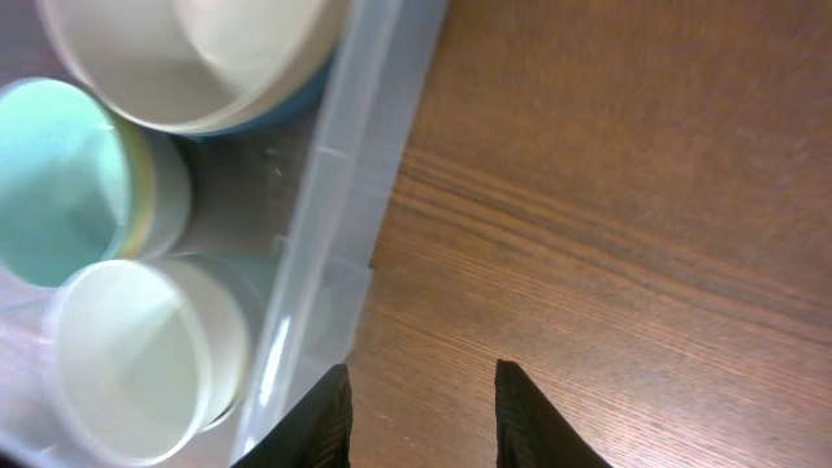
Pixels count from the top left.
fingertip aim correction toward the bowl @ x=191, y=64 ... left 0.14 m and up 0.06 m
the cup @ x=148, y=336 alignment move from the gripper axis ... left 0.11 m and down 0.04 m
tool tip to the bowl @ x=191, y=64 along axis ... 0.22 m
